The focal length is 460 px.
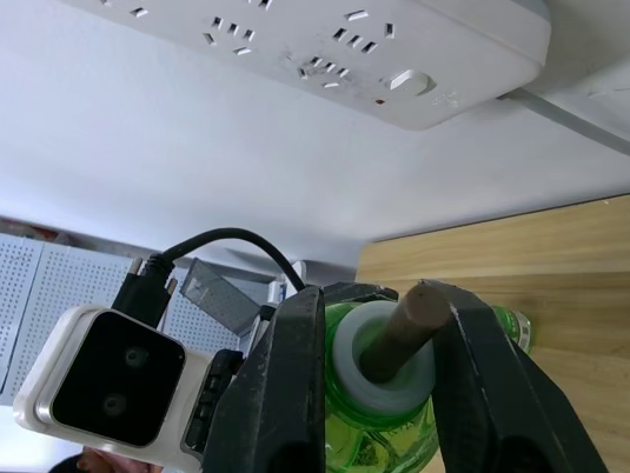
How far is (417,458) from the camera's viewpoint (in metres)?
0.094

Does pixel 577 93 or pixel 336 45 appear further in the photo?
pixel 577 93

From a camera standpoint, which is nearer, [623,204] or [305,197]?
[623,204]

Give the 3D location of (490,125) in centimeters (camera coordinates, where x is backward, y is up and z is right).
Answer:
(-28.2, 6.9, 11.0)

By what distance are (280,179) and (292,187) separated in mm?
32

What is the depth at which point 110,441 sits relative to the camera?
165 millimetres

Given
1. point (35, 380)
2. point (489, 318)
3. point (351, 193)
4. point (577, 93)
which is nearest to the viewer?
point (489, 318)

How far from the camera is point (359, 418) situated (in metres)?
0.086

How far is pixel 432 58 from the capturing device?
0.173m

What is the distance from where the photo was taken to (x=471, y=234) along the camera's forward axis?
1.447 ft

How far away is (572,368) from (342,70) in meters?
0.251

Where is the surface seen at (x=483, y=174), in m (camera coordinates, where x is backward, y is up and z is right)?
(-0.368, 0.050, 0.138)

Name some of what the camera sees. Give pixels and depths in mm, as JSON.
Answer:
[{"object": "round button", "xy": [410, 86], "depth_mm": 196}]

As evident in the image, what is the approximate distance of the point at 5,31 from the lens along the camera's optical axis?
0.923 ft

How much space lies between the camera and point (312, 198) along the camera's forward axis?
56.1 centimetres

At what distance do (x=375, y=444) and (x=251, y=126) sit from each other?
0.295 m

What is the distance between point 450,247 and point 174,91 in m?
0.302

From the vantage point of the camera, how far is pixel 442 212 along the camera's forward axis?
1.586 ft
